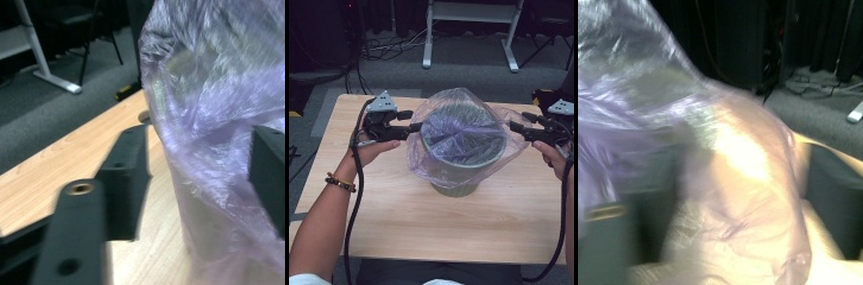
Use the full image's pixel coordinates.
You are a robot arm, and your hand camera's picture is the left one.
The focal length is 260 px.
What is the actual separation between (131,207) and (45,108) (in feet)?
6.01

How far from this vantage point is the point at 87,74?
2.12 meters

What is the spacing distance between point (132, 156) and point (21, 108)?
1909 millimetres

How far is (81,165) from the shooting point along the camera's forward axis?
16.52 inches

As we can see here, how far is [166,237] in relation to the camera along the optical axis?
31.0cm

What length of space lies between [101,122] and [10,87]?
71.24 inches

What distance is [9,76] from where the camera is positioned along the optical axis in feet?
6.91

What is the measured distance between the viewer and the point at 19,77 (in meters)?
2.14

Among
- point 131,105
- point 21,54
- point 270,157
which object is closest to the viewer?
point 270,157

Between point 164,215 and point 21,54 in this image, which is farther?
point 21,54

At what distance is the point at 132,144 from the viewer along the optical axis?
95 millimetres

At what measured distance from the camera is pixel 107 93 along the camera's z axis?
188.4cm

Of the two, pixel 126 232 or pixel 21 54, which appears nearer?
pixel 126 232

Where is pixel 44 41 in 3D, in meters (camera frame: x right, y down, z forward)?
(-0.767, -0.798, 2.171)

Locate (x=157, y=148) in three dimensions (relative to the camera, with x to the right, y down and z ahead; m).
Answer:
(0.026, 0.011, 0.432)

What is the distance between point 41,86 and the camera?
202.7 cm

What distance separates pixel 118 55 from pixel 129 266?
215.3 centimetres
